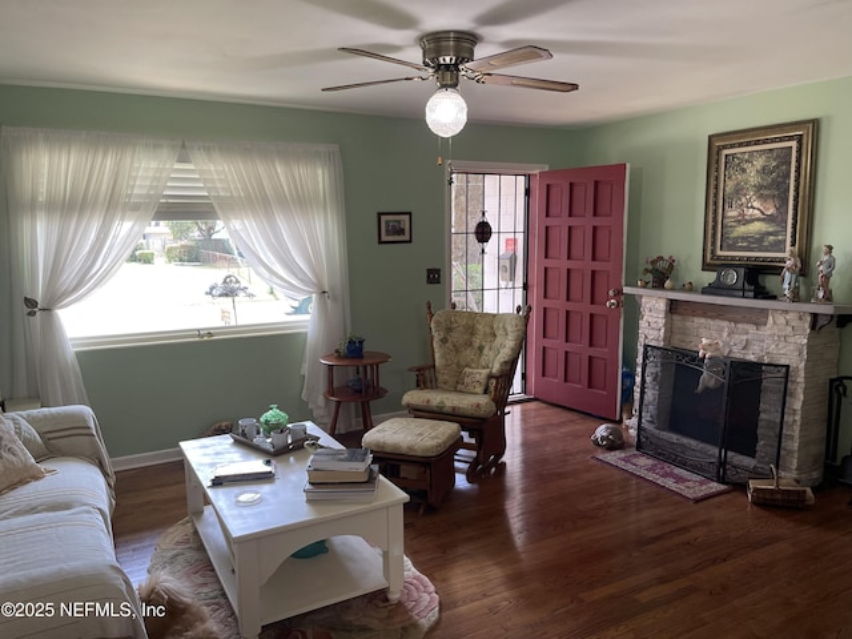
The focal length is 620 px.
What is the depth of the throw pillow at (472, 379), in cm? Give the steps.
Edge pixels: (457, 381), (489, 381)
Actual size ≈ 21.9 cm
Apparent size = 489 - 457 = 32 px
Distance from the camera = focal length * actual size / apparent size = 620 * 21.9 / 32 = 424.3 cm
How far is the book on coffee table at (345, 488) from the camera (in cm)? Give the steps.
Edge pixels: (304, 497), (378, 477)
Actual size ≈ 30.8 cm
Apparent size = sqrt((378 - 304)^2 + (497 - 477)^2) = 77 px
Distance from the camera = focal length * actual size / apparent size = 620 * 30.8 / 77 = 248.0 cm
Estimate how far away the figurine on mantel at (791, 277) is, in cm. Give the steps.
Edge pixels: (793, 246), (788, 301)
Actual size ≈ 33.1 cm
Apparent size = sqrt((793 - 788)^2 + (301 - 246)^2) = 55 px
Distance from the camera = focal length * actual size / apparent size = 620 * 33.1 / 55 = 373.1 cm
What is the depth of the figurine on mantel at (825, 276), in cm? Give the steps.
Edge pixels: (826, 244), (825, 301)
Actual size ≈ 33.1 cm
Apparent size = sqrt((826 - 825)^2 + (301 - 244)^2) = 57 px
Distance from the camera = focal length * actual size / apparent size = 620 * 33.1 / 57 = 360.0 cm
